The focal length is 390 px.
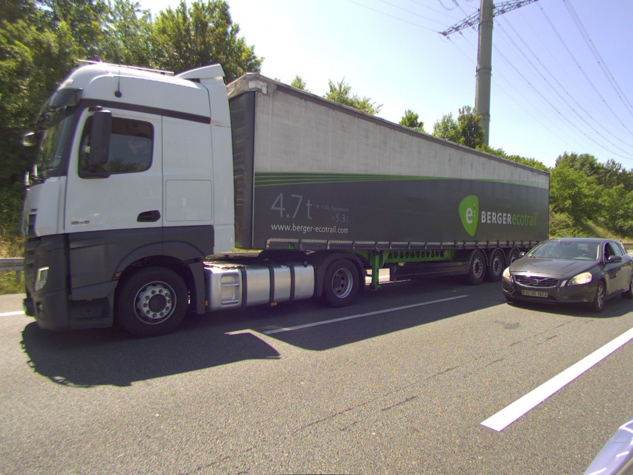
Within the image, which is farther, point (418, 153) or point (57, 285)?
point (418, 153)

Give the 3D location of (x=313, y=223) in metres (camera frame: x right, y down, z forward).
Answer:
(-0.05, -0.25, 7.34)

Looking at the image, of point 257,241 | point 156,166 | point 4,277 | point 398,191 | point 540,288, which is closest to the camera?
point 156,166

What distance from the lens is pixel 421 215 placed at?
9.62 metres

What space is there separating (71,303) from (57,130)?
322cm

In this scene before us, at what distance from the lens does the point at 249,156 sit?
22.1 ft

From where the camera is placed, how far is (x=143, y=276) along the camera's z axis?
18.3 ft

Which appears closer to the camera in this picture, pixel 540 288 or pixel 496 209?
pixel 540 288

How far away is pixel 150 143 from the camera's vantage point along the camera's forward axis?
5833 millimetres

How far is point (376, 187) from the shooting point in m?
8.55

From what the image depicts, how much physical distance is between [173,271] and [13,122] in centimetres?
1259

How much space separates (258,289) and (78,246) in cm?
274

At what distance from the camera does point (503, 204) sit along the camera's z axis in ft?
41.7

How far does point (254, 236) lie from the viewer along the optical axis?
6.65m

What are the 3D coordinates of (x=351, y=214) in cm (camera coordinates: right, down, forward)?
(72, -45, 804)

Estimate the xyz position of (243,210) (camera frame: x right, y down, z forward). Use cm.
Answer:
(-127, -45, 683)

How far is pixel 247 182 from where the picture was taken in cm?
674

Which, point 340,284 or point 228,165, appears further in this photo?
point 340,284

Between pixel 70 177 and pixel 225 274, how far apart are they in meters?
2.47

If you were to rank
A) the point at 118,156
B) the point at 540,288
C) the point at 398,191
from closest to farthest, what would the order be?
the point at 118,156 < the point at 540,288 < the point at 398,191

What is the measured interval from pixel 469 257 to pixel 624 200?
72.7 m

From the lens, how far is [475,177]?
11413 mm

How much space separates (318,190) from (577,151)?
279 ft
